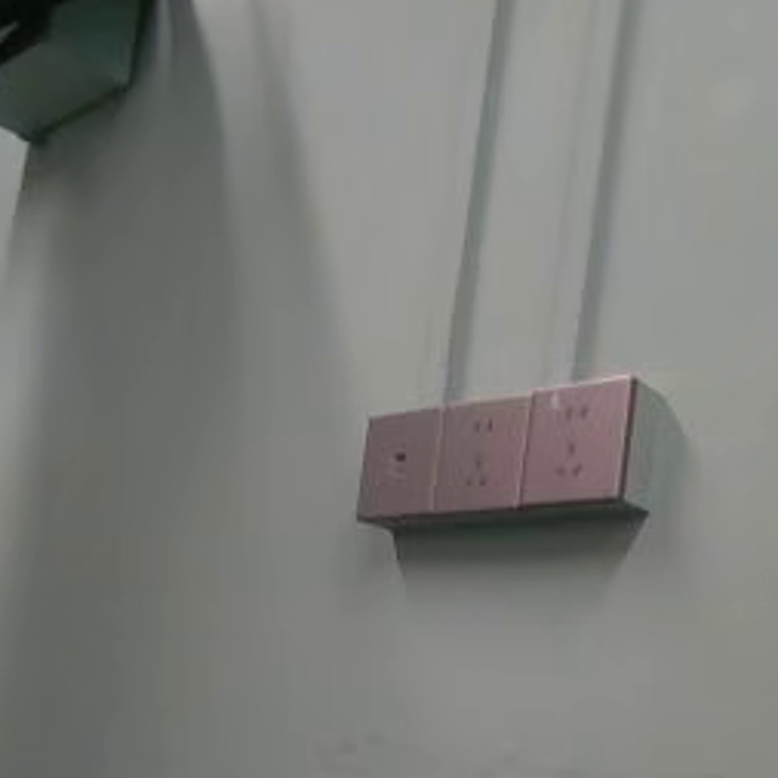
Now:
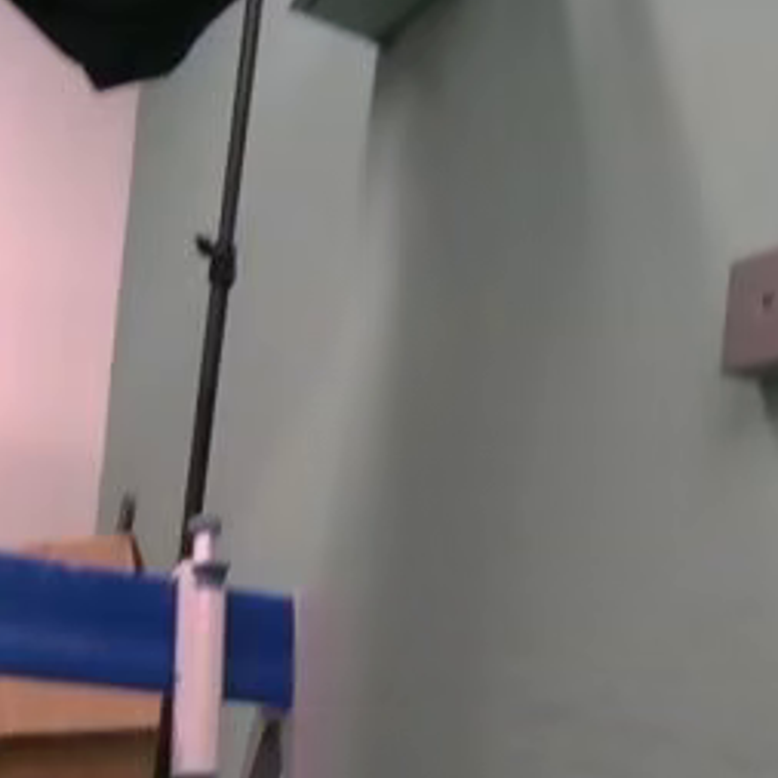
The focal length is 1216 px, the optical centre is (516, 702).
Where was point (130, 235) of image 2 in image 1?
out of view
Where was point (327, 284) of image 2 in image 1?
out of view
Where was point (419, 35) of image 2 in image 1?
[73, 139]
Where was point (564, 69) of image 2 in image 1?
[218, 208]
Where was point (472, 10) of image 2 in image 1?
[129, 133]
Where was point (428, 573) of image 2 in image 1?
[58, 683]
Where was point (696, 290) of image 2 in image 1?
[336, 437]
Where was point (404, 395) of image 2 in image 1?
[40, 499]
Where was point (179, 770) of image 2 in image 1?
out of view
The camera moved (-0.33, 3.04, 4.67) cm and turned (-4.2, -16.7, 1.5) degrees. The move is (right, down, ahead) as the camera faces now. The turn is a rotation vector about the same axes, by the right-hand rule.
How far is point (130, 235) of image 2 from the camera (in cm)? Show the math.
Match in image 1: out of view, so can't triangulate
Depth by eye ≈ 270.9 cm
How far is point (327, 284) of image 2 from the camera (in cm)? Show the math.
Match in image 1: out of view, so can't triangulate
Depth by eye ≈ 168.0 cm
